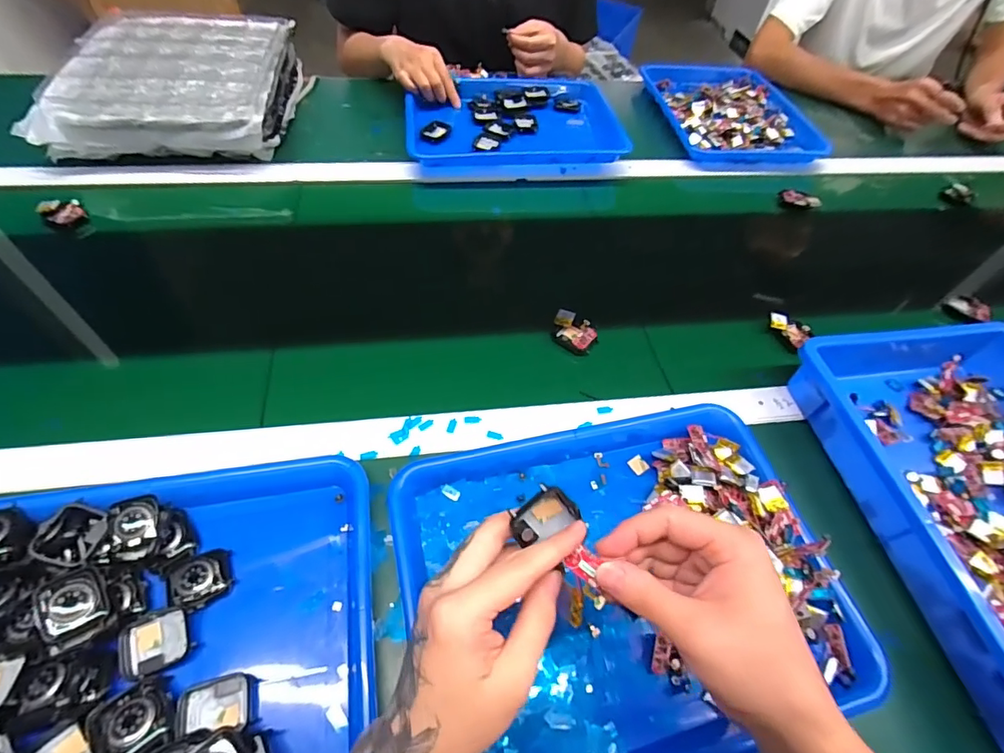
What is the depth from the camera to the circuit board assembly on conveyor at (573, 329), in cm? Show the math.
Opposite edges: (554, 319), (596, 342)
Real span across the view ≈ 5.4 cm
Span in the image = √((596 - 554)² + (342 - 319)²) = 48 px
Focal length ≈ 480 px
Distance = focal length · real span / span in the image = 480 · 5.4 / 48 = 54.0 cm
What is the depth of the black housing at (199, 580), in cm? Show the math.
Opposite edges: (165, 580), (233, 580)
Real span across the view ≈ 5.1 cm
Span in the image = 233 - 165 = 68 px
Distance = focal length · real span / span in the image = 480 · 5.1 / 68 = 36.0 cm
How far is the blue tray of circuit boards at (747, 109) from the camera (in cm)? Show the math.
Opposite edges: (640, 69), (830, 151)
Real span across the view ≈ 37.2 cm
Span in the image = √((830 - 640)² + (151 - 69)²) = 207 px
Distance = focal length · real span / span in the image = 480 · 37.2 / 207 = 86.3 cm
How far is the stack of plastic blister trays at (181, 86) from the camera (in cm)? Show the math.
Opposite edges: (37, 88), (312, 86)
Real span across the view ≈ 41.1 cm
Span in the image = √((312 - 37)² + (88 - 86)²) = 275 px
Distance = focal length · real span / span in the image = 480 · 41.1 / 275 = 71.7 cm
